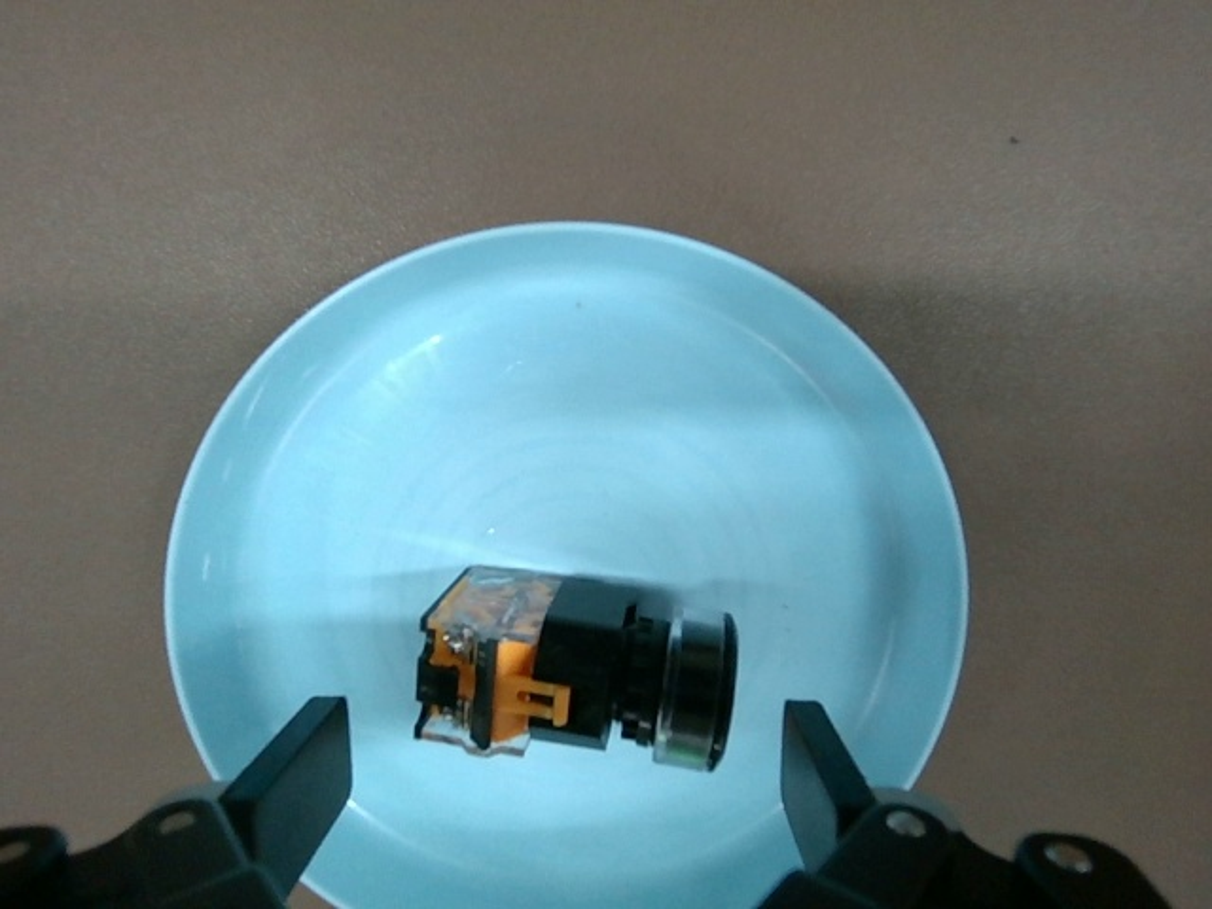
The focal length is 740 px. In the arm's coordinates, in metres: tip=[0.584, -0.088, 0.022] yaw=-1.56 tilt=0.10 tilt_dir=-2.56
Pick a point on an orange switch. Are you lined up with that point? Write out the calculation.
Orange switch: at (570, 667)
Spot straight below the gripper: (566, 740)
Offset right in the picture ≈ 0.002 m
Offset up in the picture ≈ 0.020 m
Picture right, in the arm's axes = (cos(yaw), sin(yaw)) = (cos(-1.56), sin(-1.56)) = (0.011, -1.000)
Picture up, in the arm's axes = (-sin(yaw), cos(yaw)) = (1.000, 0.011)
Move = offset right · picture right + offset up · picture up = 0.002 · (0.011, -1.000) + 0.020 · (1.000, 0.011) = (0.020, -0.002) m
Target = tip + move = (0.584, -0.088) + (0.020, -0.002) = (0.604, -0.090) m
Distance to move = √(0.020² + (-0.002)²) = 0.02010 m
Lined up (within 0.02 m)? 0.02010 ≥ 0.02, so no
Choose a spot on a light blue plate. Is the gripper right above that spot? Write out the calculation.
Light blue plate: at (570, 379)
Spot straight below the gripper: (566, 740)
Offset right in the picture ≈ 0.003 m
Offset up in the picture ≈ 0.079 m
Picture right, in the arm's axes = (cos(yaw), sin(yaw)) = (cos(-1.56), sin(-1.56)) = (0.011, -1.000)
Picture up, in the arm's axes = (-sin(yaw), cos(yaw)) = (1.000, 0.011)
Move = offset right · picture right + offset up · picture up = 0.003 · (0.011, -1.000) + 0.079 · (1.000, 0.011) = (0.079, -0.002) m
Target = tip + move = (0.584, -0.088) + (0.079, -0.002) = (0.663, -0.090) m
Distance to move = √(0.079² + (-0.002)²) = 0.079 m
Lined up (within 0.02 m)? 0.079 ≥ 0.02, so no
